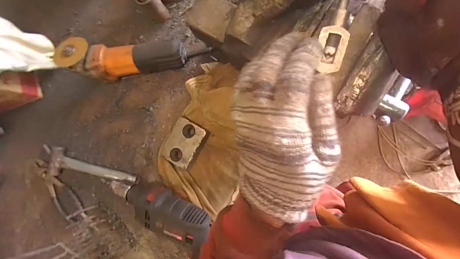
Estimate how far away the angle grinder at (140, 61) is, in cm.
50.1
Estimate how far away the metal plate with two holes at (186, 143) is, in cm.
50.3
